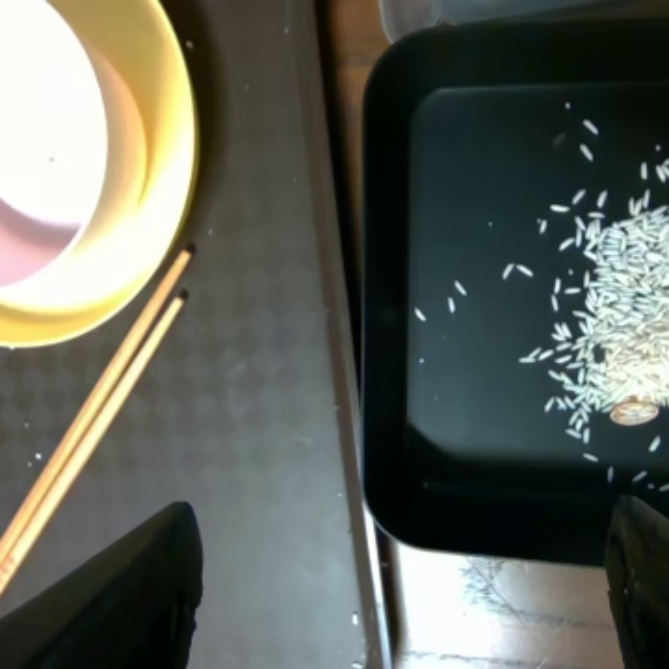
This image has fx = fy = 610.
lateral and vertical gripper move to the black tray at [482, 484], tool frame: right: 38 millimeters and down: 96 millimeters
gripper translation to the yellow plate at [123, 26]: left: 113 millimeters, up: 83 millimeters and forward: 205 millimeters
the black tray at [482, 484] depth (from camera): 260 millimeters
